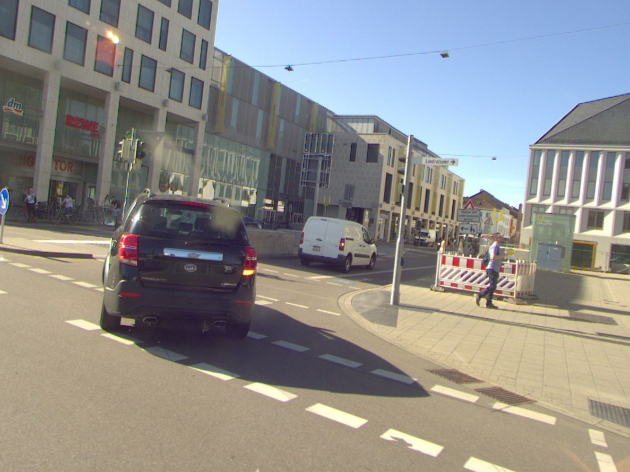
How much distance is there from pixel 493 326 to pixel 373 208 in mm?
61129

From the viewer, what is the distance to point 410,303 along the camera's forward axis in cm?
1242

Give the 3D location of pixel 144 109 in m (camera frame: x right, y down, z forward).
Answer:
(-14.27, -10.16, 42.77)

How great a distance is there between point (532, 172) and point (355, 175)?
22126mm

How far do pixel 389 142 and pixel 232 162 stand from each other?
24.4 metres

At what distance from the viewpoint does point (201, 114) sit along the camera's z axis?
47031 mm

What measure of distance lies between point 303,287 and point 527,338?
5.50 m

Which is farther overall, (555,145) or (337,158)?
(337,158)

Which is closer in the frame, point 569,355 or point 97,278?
point 569,355

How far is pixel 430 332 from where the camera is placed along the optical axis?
29.8 feet

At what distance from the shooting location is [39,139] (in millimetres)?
33577

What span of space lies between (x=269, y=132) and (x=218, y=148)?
989 cm

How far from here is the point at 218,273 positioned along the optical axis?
223 inches

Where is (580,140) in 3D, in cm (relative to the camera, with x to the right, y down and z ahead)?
(2994, -1046, 6077)

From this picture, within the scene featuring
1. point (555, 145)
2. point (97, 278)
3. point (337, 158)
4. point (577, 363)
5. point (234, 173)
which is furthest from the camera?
point (337, 158)

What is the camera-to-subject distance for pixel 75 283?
912cm

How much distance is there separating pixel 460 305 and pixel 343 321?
489cm

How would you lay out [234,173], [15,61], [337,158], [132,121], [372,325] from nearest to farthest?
[372,325] < [15,61] < [132,121] < [234,173] < [337,158]

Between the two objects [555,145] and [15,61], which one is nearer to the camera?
[15,61]

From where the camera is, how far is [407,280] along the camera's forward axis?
62.5 feet

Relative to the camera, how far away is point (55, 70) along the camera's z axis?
33635 millimetres

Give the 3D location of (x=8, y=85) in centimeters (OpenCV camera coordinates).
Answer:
(-2084, -985, 3425)

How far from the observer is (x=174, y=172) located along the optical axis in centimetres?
4952
